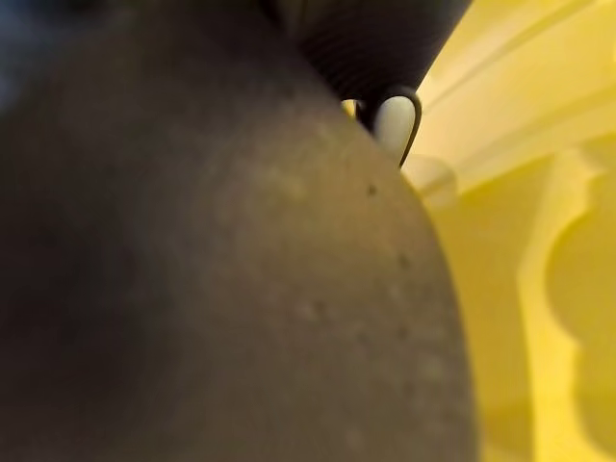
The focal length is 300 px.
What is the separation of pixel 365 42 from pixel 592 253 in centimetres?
12.5

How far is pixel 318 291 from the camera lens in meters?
0.04

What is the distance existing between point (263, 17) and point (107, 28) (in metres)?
0.03

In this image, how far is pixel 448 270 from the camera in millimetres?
56

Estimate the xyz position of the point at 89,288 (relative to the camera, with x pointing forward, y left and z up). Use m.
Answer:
(0.034, 0.023, -0.005)

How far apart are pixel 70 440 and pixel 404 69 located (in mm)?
87

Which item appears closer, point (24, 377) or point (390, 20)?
point (24, 377)

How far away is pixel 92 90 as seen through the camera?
40mm

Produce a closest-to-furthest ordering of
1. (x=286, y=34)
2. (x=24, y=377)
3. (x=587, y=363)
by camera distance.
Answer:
(x=24, y=377) → (x=286, y=34) → (x=587, y=363)

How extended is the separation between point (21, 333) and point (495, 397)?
0.497 ft

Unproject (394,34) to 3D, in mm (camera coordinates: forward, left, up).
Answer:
(62, -20, 43)

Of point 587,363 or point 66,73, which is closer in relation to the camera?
point 66,73

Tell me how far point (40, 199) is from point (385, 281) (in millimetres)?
47

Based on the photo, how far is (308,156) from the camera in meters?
0.05

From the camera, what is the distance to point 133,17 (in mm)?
44

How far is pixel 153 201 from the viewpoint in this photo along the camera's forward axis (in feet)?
0.13

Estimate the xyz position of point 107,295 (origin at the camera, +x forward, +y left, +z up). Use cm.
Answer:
(3.5, 2.1, -0.6)

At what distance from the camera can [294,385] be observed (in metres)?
0.04

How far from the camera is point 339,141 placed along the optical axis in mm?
52

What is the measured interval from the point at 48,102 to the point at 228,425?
0.145ft

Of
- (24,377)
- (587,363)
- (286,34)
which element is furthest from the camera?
(587,363)

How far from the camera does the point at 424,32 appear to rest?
0.202ft
